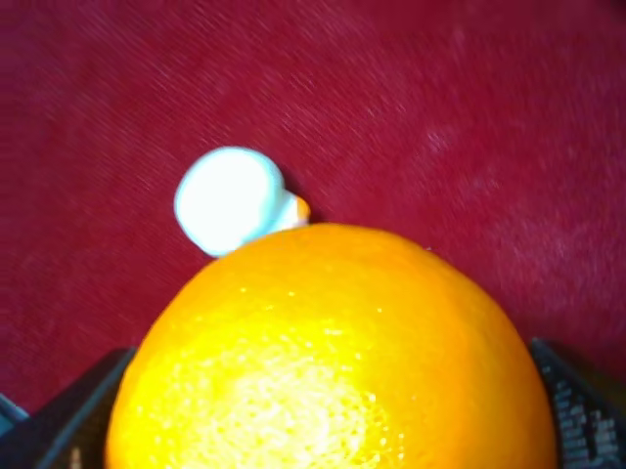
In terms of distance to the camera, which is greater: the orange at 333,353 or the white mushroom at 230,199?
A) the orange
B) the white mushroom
B
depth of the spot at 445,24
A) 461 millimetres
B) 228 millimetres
B
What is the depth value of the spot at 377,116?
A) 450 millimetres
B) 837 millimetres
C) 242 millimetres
C
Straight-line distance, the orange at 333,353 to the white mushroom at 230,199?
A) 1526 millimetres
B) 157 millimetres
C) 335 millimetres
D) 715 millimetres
B
